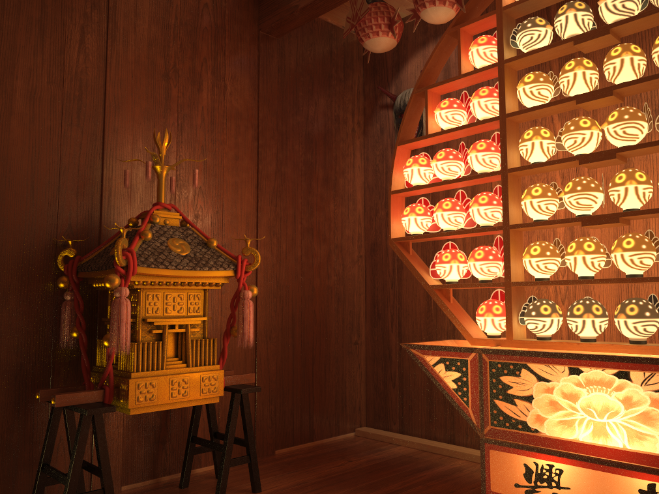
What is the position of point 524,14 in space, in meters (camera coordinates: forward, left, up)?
(2.29, -0.79, 0.94)

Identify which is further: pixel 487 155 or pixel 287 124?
pixel 287 124

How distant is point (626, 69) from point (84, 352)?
2.23 metres

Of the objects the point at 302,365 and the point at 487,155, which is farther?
the point at 302,365

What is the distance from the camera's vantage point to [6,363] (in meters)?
2.29

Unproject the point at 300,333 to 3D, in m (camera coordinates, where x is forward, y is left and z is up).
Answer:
(3.25, 0.16, -0.48)

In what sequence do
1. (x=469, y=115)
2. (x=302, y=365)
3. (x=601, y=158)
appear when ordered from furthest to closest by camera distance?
(x=302, y=365)
(x=469, y=115)
(x=601, y=158)

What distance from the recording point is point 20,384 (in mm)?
2318

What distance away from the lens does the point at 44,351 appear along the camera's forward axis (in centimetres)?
238

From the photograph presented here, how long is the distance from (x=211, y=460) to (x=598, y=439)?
182 cm

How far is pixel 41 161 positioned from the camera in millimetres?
2428

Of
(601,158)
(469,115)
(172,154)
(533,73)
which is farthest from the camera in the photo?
(172,154)

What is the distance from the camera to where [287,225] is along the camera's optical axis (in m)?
3.24

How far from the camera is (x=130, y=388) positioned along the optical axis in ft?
6.86

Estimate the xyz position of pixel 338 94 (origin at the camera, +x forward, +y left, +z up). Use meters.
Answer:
(3.59, -0.06, 0.95)

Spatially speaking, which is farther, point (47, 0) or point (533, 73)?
point (47, 0)

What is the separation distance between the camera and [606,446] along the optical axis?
5.69 feet

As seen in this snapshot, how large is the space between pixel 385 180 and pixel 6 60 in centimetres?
203

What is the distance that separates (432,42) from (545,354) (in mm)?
2119

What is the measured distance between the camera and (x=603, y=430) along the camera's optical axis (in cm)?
175

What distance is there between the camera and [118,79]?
2.66 meters

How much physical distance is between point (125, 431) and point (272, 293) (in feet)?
3.19

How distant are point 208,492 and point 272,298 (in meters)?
1.02
